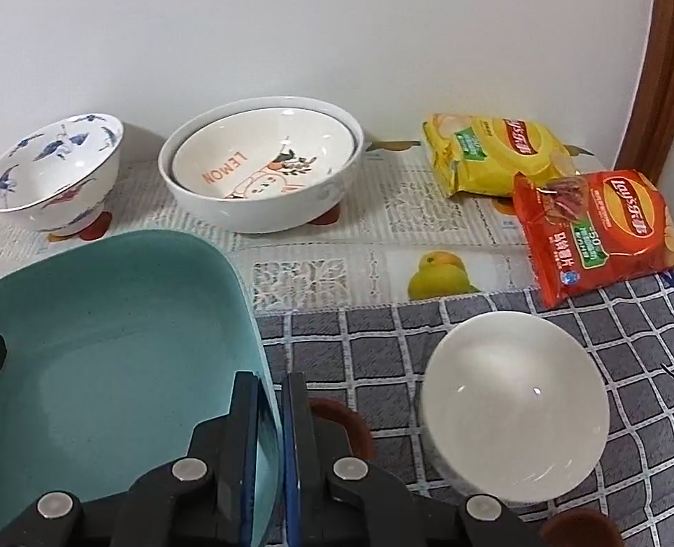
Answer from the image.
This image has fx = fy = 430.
Question: distance from the plain white bowl seen at (516, 409) to the large teal plate seen at (100, 388)? No need to be exact.
Answer: I'd say 248 millimeters.

Question: depth of the large teal plate seen at (100, 388)
No need to be exact.
Answer: It's roughly 137 millimeters from the lens.

Question: Does the plain white bowl seen at (516, 409) lie farther from the camera than the surface at (571, 75)?
Answer: nope

Question: distance camera the surface at (25, 366)
No need to be exact.
Answer: It's 138 millimeters away.

Question: How far is the surface at (588, 162) to the surface at (475, 354)? No need to be exact.
Answer: ~392 millimeters

